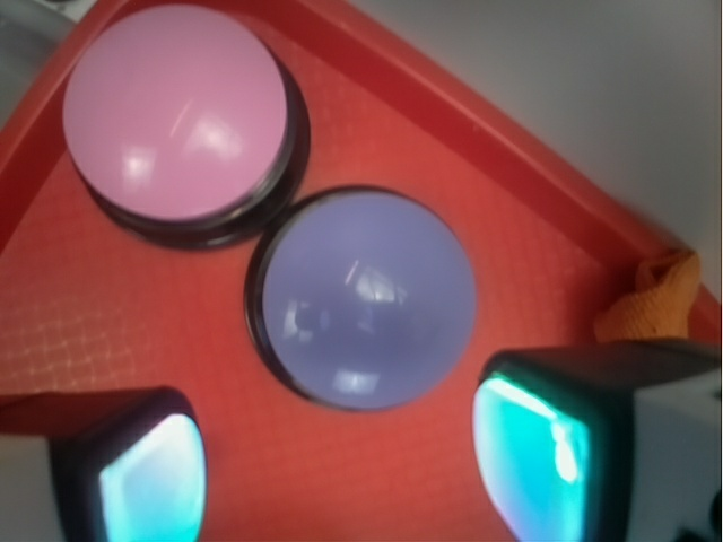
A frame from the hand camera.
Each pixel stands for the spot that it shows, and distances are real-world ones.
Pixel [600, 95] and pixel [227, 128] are 12.3 cm apart.
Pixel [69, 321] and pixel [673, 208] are 24.1 cm apart.
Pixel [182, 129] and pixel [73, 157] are 3.4 cm apart.
